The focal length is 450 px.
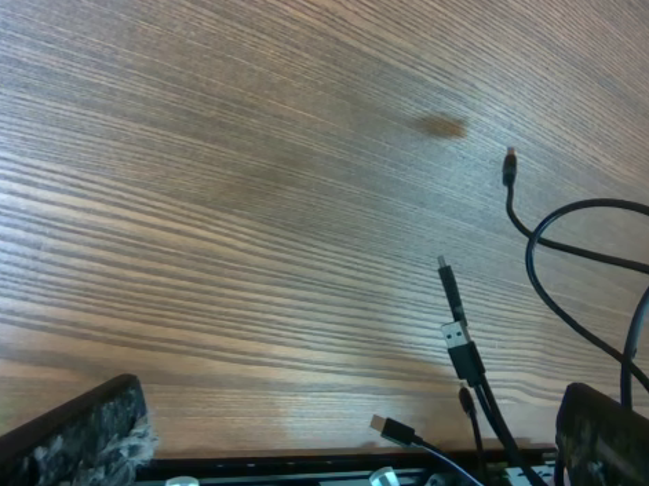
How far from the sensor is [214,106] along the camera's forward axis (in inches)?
9.84

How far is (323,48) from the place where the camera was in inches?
9.84

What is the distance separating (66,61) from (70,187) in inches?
2.58

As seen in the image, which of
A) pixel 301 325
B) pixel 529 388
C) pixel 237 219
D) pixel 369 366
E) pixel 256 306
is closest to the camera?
pixel 237 219

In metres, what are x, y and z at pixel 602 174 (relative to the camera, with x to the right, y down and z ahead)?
(0.235, -0.058, 0.358)

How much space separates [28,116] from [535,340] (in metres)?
0.456

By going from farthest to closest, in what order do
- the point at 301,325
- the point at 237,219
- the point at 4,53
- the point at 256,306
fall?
the point at 301,325
the point at 256,306
the point at 237,219
the point at 4,53

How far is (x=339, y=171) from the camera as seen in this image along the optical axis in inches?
11.42

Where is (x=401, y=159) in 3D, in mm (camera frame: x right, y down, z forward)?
(52, -56, 298)

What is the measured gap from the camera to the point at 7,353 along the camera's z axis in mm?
290

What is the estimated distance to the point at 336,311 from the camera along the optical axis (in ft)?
1.146

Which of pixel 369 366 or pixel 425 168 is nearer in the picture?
pixel 425 168

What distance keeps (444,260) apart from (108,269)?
9.44 inches

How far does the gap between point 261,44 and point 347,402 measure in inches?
12.13

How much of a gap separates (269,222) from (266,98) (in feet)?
0.258

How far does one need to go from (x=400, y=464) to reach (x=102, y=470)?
1.453 ft

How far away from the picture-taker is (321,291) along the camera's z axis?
1.099 feet

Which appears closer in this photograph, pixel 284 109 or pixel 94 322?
pixel 284 109

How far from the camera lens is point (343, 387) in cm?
39.7

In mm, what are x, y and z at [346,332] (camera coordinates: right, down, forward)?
(19, 73, 363)

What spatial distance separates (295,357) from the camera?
361 mm

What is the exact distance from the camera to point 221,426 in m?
0.376

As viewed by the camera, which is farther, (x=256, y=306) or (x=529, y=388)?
(x=529, y=388)
